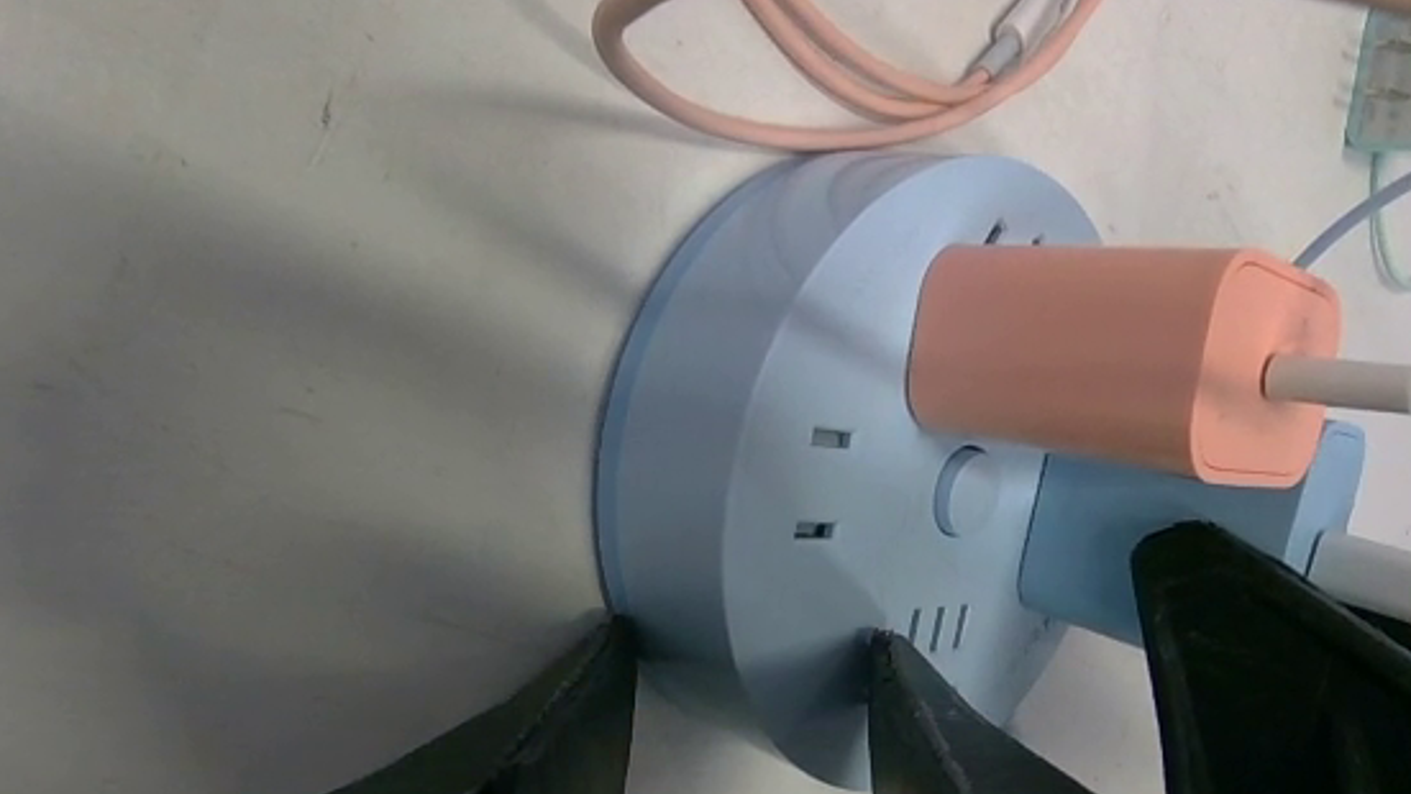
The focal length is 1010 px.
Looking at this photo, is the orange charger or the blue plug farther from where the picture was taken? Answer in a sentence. Given the orange charger and the blue plug, the farther one from the lens is the blue plug.
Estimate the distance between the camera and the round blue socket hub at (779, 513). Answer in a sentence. The distance between the camera and the round blue socket hub at (779, 513) comes out to 0.132 metres.
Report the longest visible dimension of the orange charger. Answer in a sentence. The real-world length of the orange charger comes to approximately 0.044 metres.
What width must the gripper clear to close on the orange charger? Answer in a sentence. The physical width of the orange charger comes out to 0.025 metres.
